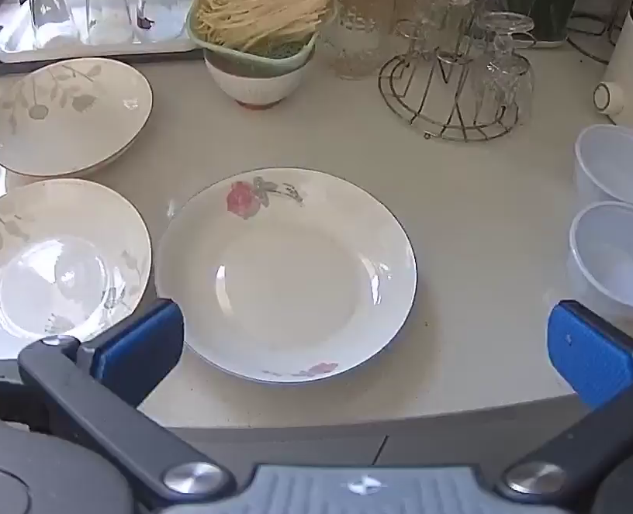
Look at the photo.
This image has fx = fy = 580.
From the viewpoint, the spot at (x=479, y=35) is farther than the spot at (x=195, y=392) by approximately 0.129 m.
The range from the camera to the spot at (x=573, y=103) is 0.662 m.
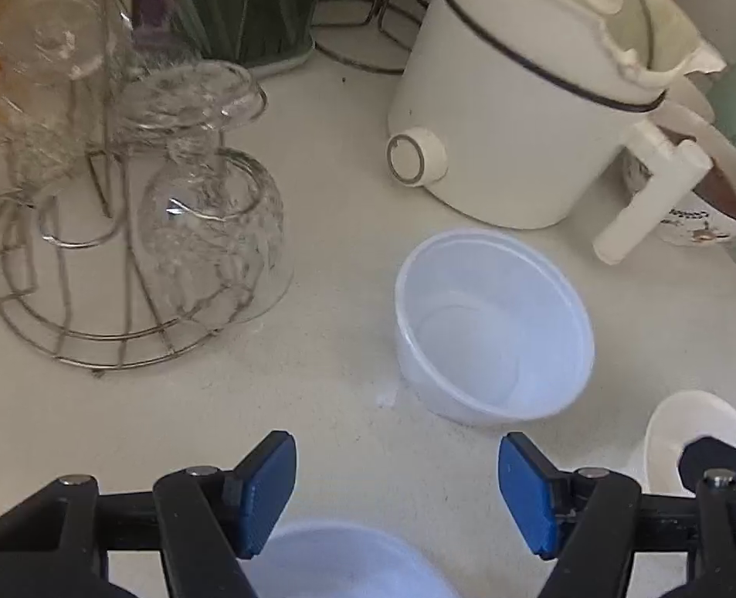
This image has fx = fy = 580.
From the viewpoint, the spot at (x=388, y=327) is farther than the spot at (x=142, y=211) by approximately 0.096 m.
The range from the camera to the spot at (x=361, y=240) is 0.370 m.
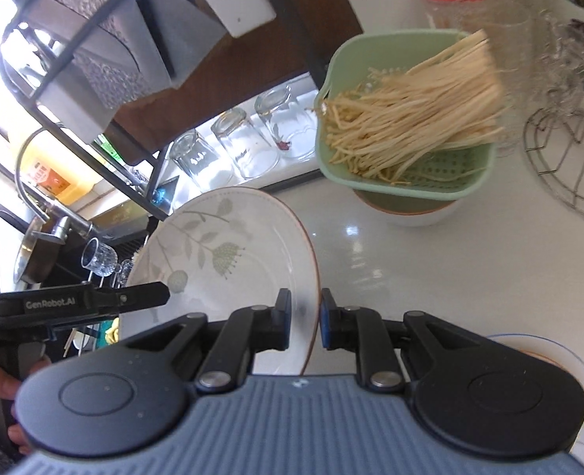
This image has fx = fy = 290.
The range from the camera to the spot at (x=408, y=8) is 0.263 m.
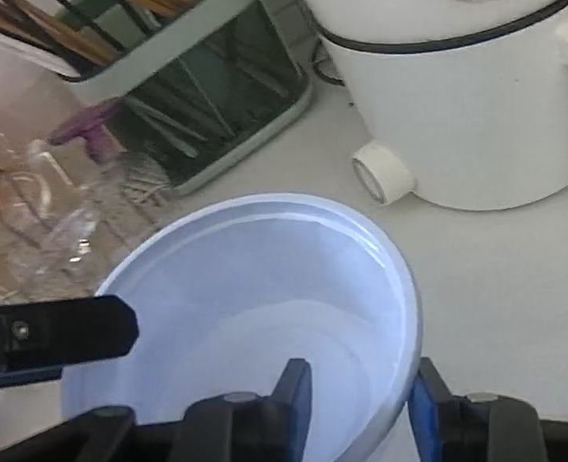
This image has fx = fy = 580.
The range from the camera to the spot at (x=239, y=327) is 0.196 m.
